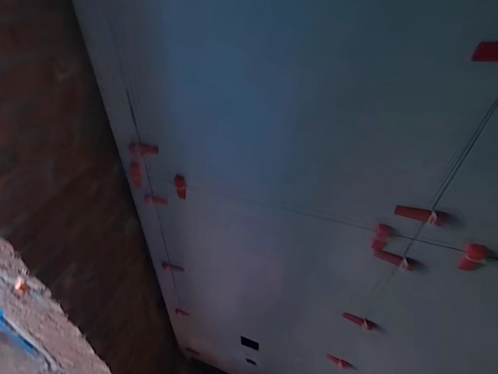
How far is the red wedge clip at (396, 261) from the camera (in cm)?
54.2
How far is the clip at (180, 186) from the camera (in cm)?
66.7
